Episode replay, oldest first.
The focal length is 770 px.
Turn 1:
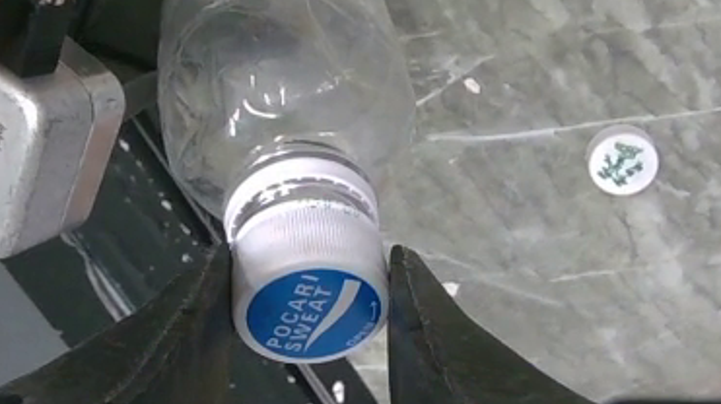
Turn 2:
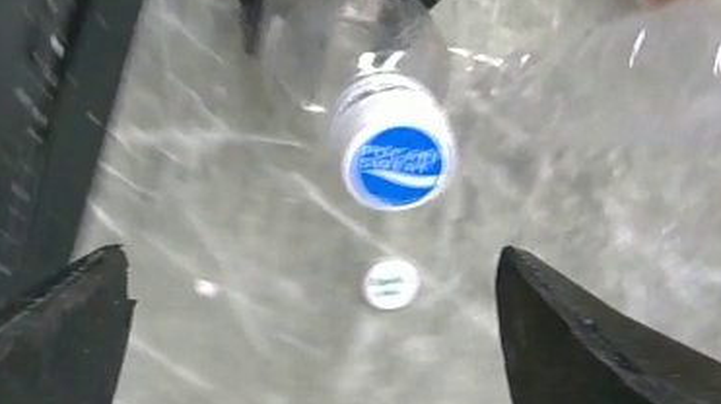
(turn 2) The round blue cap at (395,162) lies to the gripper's right.
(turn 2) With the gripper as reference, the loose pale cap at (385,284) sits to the right.
